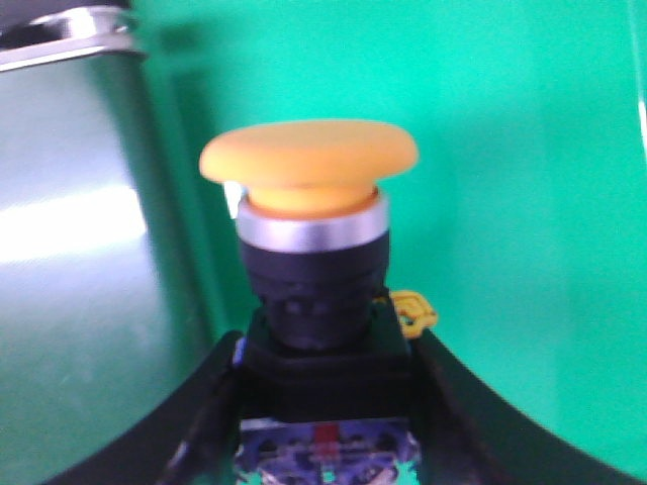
Pixel (631,452) sits 259 millimeters from the camera.
As for pixel (395,256) and pixel (369,348), the farther away is pixel (395,256).
Measured from the camera, pixel (570,341) is 252 millimeters away.
